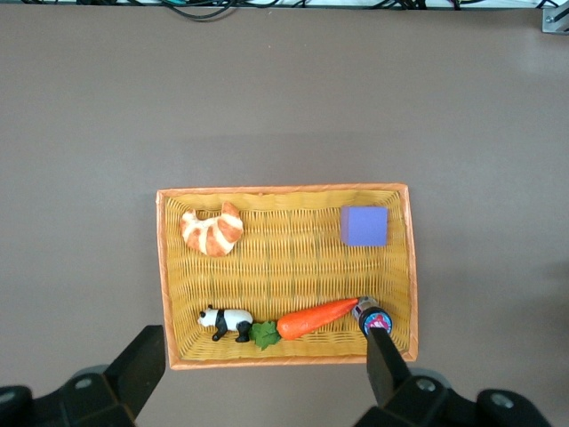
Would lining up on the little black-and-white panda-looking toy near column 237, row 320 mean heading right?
No
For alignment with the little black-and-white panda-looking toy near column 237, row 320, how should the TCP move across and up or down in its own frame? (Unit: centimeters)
Left by 7.2 cm, then down by 14.3 cm
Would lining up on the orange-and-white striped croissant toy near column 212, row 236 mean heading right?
No
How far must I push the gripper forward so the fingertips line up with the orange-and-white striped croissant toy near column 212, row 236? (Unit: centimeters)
~38.2 cm
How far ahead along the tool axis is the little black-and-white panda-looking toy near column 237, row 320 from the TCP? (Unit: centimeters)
~39.1 cm
